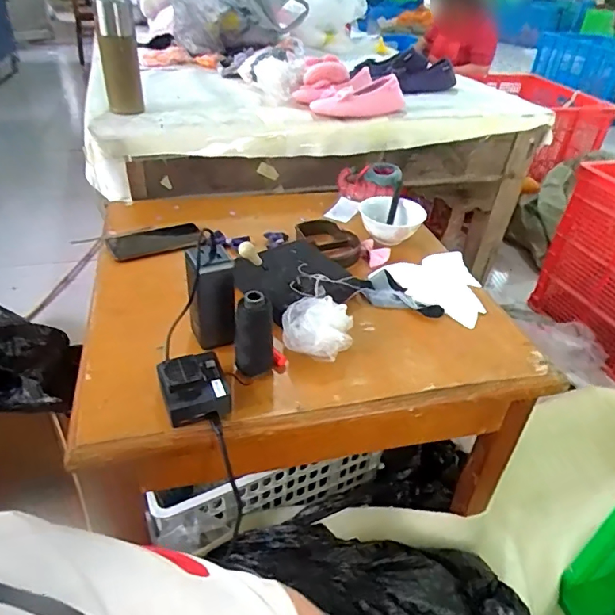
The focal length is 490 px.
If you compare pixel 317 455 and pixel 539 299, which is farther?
pixel 539 299

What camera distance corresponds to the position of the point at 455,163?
1.196m

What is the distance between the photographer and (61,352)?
1.162 metres

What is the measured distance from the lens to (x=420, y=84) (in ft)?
4.288

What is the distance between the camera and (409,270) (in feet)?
2.748

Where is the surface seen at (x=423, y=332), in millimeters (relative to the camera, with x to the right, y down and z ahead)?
(169, 36, 710)

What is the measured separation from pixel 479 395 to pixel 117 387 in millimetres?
458

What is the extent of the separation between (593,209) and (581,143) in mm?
908

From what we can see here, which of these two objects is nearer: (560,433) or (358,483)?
(358,483)

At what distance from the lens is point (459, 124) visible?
1125mm

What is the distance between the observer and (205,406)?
21.20 inches

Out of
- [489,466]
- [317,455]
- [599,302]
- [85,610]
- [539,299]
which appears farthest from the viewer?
[539,299]

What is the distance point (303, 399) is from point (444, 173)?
82.7 cm

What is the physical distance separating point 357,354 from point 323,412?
0.369 feet

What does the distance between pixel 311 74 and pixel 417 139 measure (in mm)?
277

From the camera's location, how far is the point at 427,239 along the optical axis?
0.905 m

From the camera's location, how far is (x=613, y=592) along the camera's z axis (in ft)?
3.131

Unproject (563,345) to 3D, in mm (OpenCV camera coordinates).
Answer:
(761, 112, 1448)

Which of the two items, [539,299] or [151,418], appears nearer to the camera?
[151,418]

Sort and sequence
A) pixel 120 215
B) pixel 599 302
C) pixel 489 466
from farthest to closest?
pixel 599 302 > pixel 120 215 > pixel 489 466

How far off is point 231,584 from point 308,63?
3.422 feet

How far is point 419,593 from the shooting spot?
72.7cm

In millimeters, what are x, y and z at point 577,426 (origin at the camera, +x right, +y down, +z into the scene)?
(666, 294, 1204)
